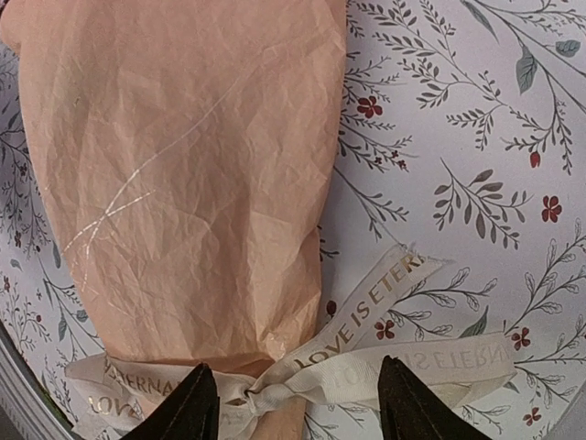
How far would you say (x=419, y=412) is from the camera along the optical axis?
0.06 meters

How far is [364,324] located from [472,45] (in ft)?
0.61

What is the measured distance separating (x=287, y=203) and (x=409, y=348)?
0.299ft

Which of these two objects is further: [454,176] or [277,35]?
[454,176]

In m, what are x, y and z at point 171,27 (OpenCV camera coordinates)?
(-0.060, -0.093, 0.125)

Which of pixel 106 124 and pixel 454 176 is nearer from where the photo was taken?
pixel 106 124

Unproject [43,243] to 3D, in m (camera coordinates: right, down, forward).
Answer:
(-0.235, 0.023, 0.226)

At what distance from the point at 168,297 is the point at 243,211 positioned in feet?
0.19

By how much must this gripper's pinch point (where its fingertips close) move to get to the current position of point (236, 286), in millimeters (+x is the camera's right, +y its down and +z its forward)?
(-30, -19, 57)

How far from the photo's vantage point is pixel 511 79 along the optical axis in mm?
151

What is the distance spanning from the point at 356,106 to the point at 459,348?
0.468ft

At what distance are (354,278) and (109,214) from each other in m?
0.13

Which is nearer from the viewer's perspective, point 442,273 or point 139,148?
point 139,148

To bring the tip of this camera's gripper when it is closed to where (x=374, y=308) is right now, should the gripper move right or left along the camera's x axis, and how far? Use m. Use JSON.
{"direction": "right", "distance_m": 0.042}

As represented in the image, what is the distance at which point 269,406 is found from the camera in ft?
0.42

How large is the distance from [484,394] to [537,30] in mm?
244

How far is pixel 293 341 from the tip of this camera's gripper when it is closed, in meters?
0.06

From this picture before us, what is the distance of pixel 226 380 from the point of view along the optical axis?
0.14m

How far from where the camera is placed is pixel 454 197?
0.16 metres

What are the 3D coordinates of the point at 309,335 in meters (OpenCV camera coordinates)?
(0.008, 0.062, 0.156)

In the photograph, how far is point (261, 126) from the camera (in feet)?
0.48

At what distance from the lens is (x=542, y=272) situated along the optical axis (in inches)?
5.58

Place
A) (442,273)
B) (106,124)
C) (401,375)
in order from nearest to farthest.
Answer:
(401,375) < (106,124) < (442,273)

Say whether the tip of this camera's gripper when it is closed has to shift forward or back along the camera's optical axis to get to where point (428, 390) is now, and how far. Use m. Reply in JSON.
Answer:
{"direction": "back", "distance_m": 0.024}

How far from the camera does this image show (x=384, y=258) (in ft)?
0.54

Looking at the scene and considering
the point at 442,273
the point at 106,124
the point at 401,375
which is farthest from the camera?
the point at 442,273

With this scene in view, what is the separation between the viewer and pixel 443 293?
155mm
